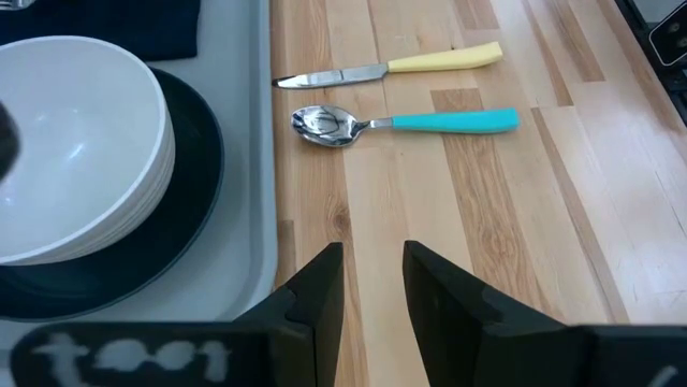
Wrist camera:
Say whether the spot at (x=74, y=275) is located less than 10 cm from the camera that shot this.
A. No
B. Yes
A

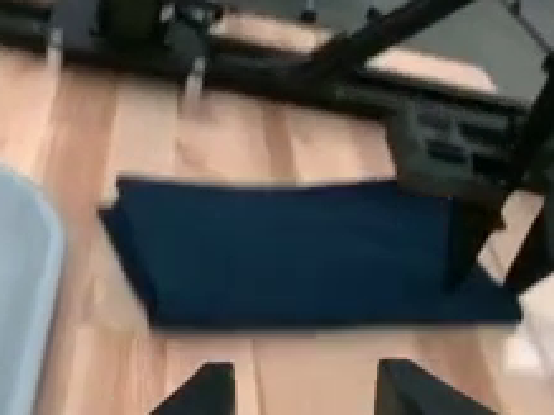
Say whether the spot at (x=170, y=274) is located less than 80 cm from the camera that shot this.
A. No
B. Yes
B

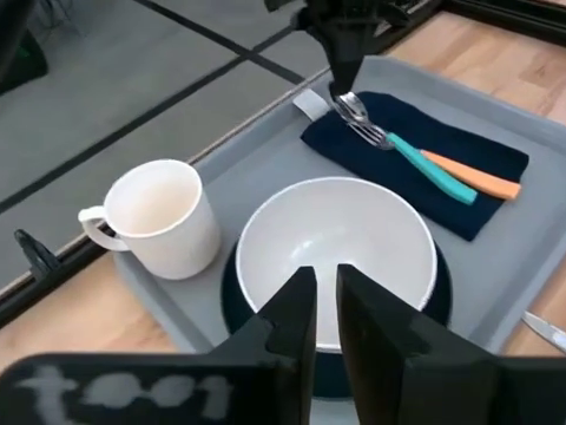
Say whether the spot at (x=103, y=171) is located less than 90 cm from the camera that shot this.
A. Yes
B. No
B

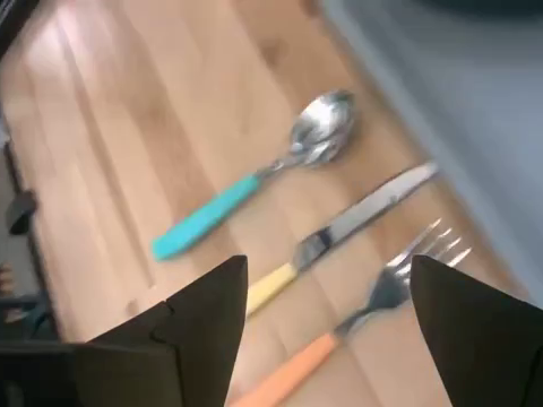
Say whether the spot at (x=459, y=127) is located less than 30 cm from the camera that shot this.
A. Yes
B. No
A

